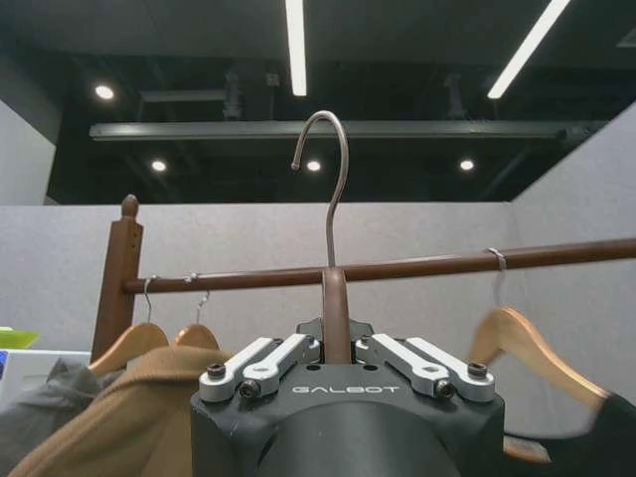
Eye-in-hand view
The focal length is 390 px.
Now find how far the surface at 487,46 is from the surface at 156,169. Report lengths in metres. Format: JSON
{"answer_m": 3.87}
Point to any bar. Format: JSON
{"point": [417, 266]}
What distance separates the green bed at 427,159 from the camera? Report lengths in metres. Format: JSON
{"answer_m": null}
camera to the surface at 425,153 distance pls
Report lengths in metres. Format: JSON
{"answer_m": 4.28}
